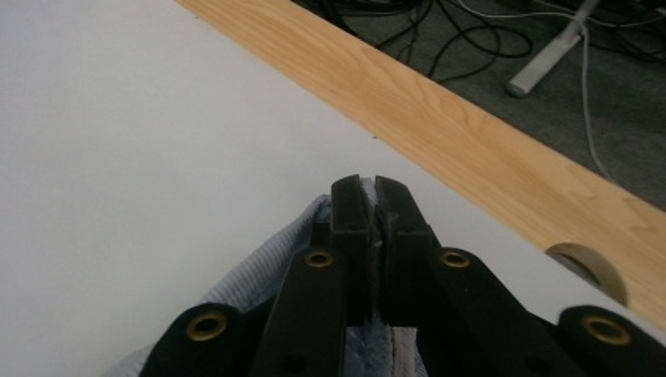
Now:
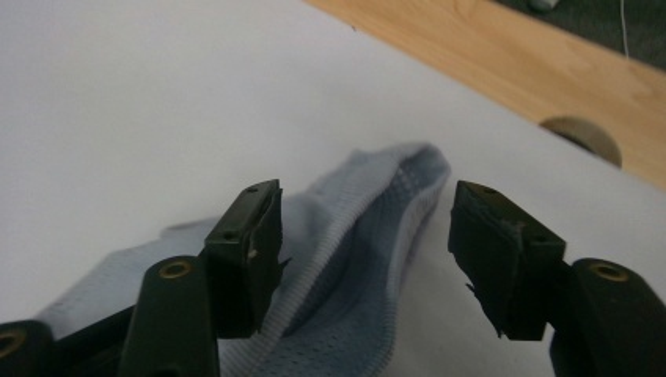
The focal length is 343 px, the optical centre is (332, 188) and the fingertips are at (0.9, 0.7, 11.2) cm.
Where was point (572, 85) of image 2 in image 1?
[576, 211]
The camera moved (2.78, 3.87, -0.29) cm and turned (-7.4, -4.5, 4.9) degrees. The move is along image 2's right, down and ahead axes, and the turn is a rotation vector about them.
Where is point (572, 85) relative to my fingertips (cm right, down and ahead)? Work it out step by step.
Match in image 1: (576, 211)
Lens distortion: small
Corrected for the turn = (576, 211) rotated by (7.4, 4.5, -4.9) degrees = (619, 143)
Shift in y = 143 - 85 = 58 px
Pixels from centre = 143 - 188 = -45 px
Depth = (focal length * move down - pixels from centre * move ahead) / shift = (343 * 3.87 - (-45) * (-0.29)) / 58 = (1327.41 - 13.05) / 58 = 1314.36 / 58 = 22.7 cm
Right of the camera: about 16.1 cm
Down from the camera: about -6.9 cm
Offset = (right, down, depth) - fingertips = (16.1, -6.9, 22.7) - (0.9, 0.7, 11.2) = (15.2, -7.6, 11.5) cm
If I closed now, would that point be between the fingertips? no
